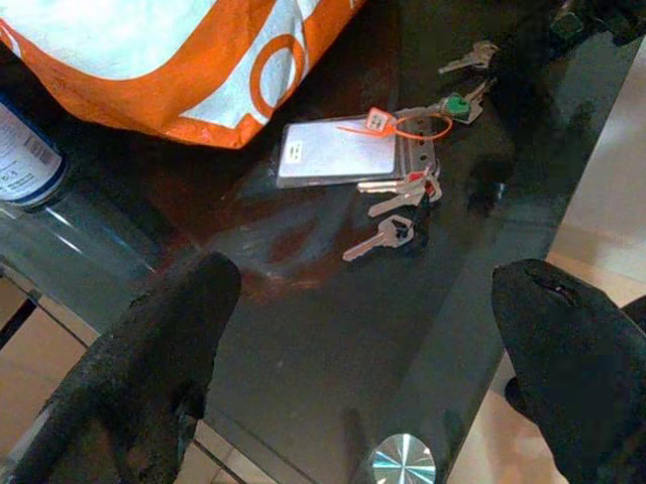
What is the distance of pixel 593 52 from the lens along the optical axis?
28.8 cm

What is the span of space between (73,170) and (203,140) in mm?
142

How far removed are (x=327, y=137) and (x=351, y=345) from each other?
15.1cm

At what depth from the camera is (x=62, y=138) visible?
36.5cm

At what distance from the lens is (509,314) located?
0.094 meters

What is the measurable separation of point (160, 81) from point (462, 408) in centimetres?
25.2

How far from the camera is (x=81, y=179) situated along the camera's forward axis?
0.338 m

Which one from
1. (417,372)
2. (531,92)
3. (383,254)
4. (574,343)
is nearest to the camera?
(574,343)

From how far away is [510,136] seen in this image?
27.0cm

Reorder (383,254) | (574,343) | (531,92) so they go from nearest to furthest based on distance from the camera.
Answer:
(574,343) → (383,254) → (531,92)

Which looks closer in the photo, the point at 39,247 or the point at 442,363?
the point at 442,363

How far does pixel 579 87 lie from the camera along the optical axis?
10.94 inches

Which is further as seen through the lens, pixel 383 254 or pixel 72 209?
pixel 72 209

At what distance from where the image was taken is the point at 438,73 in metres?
0.312

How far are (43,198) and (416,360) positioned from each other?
0.319 meters

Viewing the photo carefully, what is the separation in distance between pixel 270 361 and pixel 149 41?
194 mm

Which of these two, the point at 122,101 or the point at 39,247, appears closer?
the point at 122,101

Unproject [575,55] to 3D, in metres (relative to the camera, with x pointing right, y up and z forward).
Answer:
(0.177, 0.136, 0.290)

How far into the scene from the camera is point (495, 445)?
0.727 metres

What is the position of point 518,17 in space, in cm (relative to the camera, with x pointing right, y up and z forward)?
(15.3, 18.3, 32.4)

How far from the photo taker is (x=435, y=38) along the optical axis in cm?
33.1

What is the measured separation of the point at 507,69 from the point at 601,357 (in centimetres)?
28.7

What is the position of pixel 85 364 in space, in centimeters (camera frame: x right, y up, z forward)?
(-3.6, -1.8, 6.1)
